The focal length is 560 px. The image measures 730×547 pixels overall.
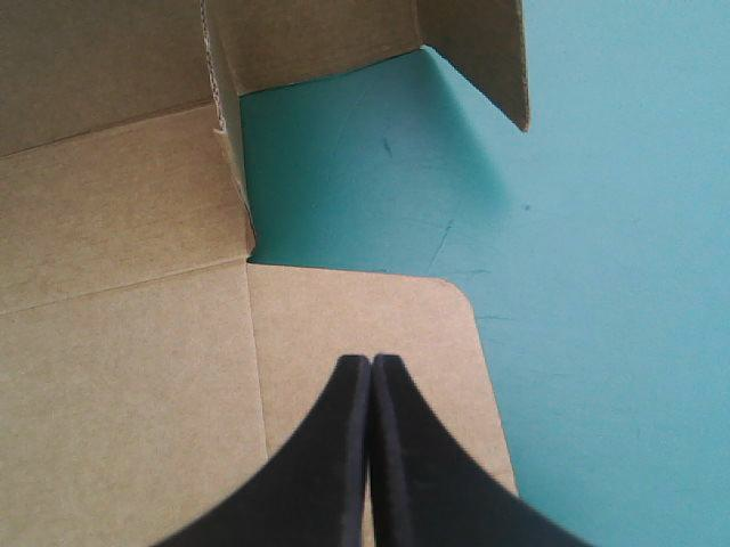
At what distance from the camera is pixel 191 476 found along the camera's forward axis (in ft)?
0.789

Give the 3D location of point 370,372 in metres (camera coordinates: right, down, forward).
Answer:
(0.001, 0.024, 0.108)

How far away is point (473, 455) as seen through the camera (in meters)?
0.227

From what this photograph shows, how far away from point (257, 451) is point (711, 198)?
0.740ft

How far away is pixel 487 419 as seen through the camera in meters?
0.231

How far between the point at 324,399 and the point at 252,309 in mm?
171

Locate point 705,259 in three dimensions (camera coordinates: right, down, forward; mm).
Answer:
(145, 5, 242)

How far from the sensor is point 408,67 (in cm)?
29.5

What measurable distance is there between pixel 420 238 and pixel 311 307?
0.060m

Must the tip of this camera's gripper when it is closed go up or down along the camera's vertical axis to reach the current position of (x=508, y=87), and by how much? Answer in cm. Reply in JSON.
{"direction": "up", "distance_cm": 10.0}

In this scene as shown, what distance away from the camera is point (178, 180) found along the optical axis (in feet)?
0.954

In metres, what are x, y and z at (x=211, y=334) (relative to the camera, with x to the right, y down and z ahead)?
(-0.070, 0.040, 0.261)

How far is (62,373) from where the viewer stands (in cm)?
26.5

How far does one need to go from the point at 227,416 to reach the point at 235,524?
0.195 metres

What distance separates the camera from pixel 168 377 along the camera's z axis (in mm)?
257

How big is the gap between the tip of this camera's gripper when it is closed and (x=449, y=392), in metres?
0.122

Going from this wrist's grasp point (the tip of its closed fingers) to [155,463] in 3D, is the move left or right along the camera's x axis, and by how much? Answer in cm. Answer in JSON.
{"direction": "left", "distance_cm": 9.1}

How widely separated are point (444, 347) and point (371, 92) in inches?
5.40

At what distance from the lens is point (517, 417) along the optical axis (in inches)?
9.12

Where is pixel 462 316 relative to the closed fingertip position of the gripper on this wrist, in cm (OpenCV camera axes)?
(4.2, -0.2, 12.5)

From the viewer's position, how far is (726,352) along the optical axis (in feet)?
0.752

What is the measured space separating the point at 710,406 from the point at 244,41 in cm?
26.4
